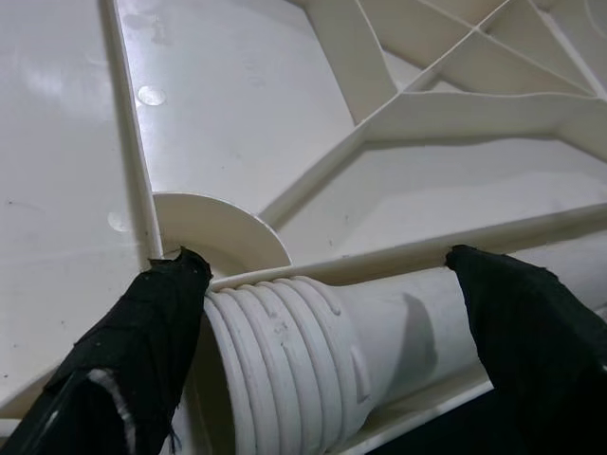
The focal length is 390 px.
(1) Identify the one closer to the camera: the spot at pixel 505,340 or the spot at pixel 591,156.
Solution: The spot at pixel 505,340
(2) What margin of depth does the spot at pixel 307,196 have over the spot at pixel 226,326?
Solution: 9.3 cm
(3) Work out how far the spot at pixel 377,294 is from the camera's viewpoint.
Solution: 12.0 cm
